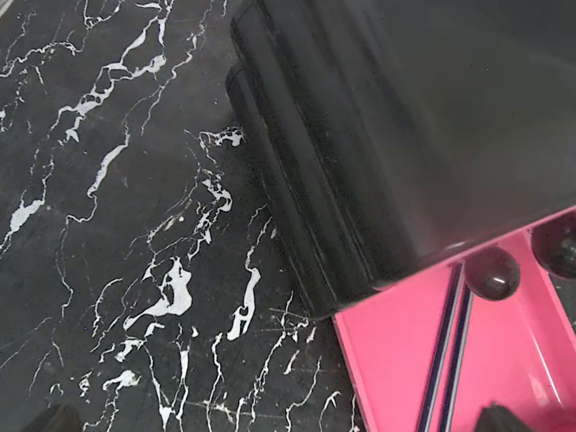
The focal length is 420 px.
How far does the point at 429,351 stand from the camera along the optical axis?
12.52 inches

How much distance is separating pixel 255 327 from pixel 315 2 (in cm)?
21.0

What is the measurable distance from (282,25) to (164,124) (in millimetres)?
174

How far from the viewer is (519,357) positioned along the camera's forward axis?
0.330 meters

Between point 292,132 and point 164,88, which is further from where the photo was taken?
point 164,88

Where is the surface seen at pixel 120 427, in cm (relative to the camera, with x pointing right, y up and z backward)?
(-10.8, -12.7, -27.2)

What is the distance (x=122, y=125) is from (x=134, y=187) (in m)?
0.054

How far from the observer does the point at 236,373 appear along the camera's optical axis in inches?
11.68

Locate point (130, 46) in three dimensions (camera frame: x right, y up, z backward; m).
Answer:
(-0.143, 0.144, -0.368)

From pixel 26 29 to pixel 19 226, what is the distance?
17.3cm

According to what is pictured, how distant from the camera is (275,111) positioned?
25.5 centimetres

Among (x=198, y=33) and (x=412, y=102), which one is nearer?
(x=412, y=102)

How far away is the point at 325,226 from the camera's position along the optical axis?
231mm

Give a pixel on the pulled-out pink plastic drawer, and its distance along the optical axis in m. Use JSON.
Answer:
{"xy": [528, 358], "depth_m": 0.331}

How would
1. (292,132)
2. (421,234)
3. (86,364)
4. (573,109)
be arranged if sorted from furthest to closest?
(86,364)
(292,132)
(573,109)
(421,234)

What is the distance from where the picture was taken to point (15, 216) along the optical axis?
0.301 meters

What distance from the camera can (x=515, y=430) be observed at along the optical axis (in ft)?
0.298

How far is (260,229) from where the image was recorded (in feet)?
1.097
